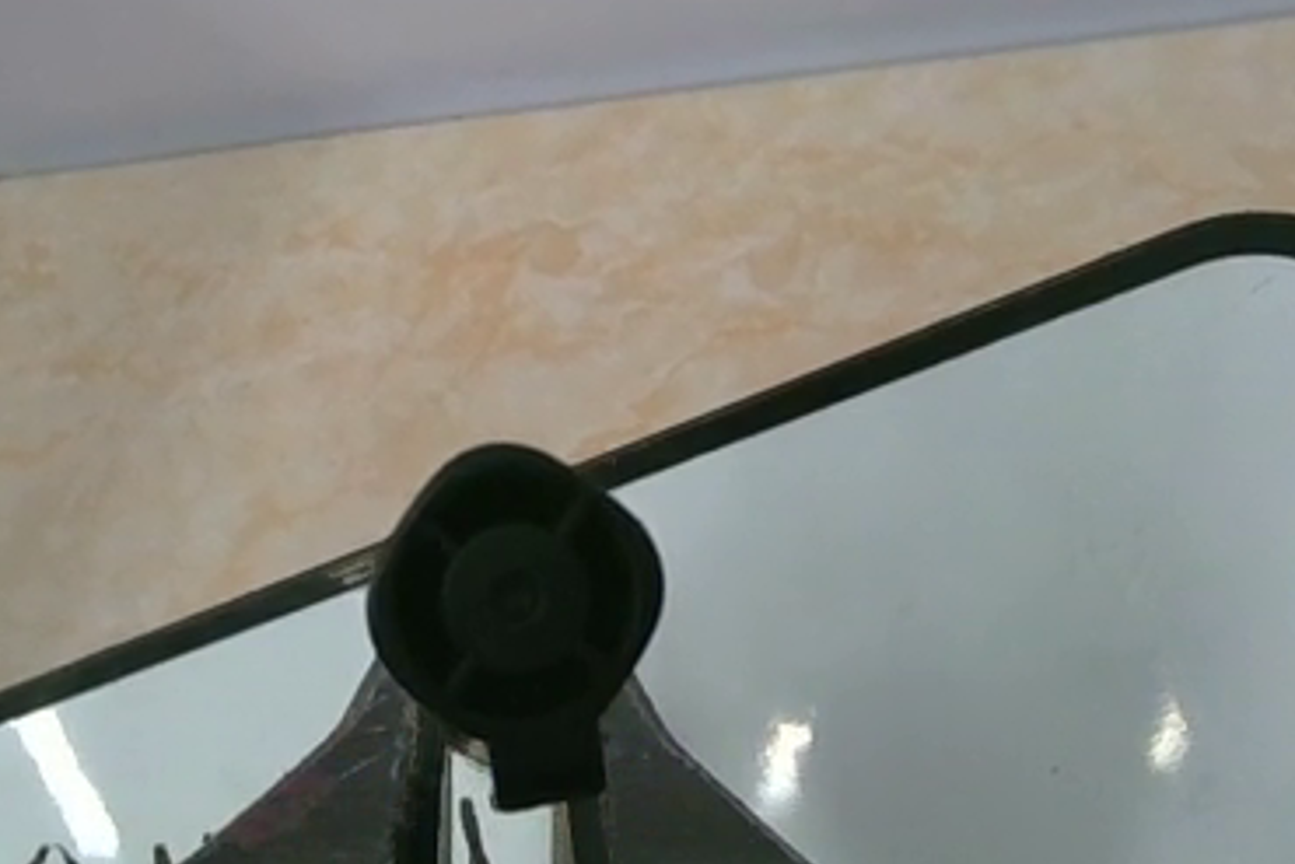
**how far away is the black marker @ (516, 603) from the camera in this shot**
8.5 cm.

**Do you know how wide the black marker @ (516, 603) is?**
1.7 cm.

